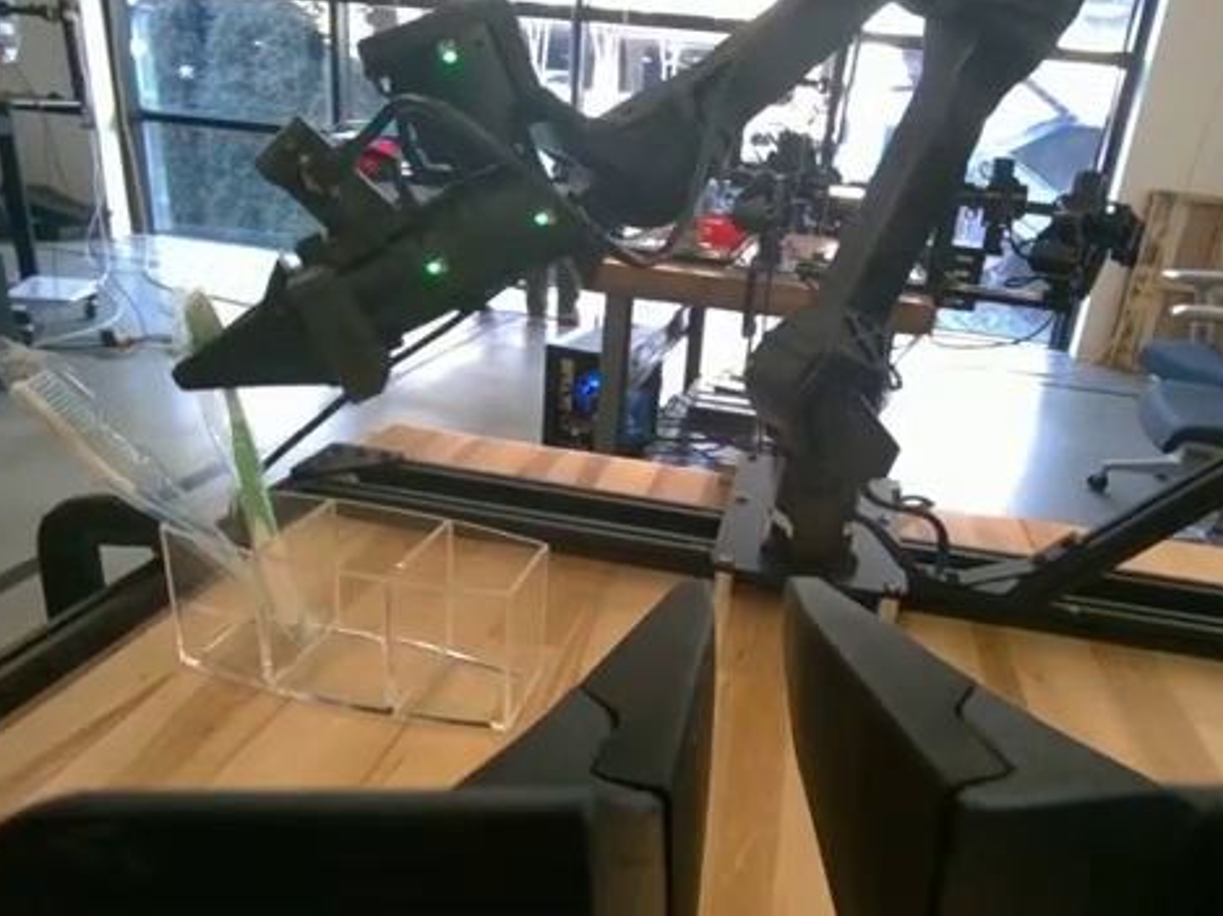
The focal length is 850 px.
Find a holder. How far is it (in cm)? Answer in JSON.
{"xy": [421, 617], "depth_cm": 49.6}
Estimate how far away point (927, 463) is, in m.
3.113
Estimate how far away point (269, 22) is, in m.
4.130
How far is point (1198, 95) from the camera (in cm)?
368.5
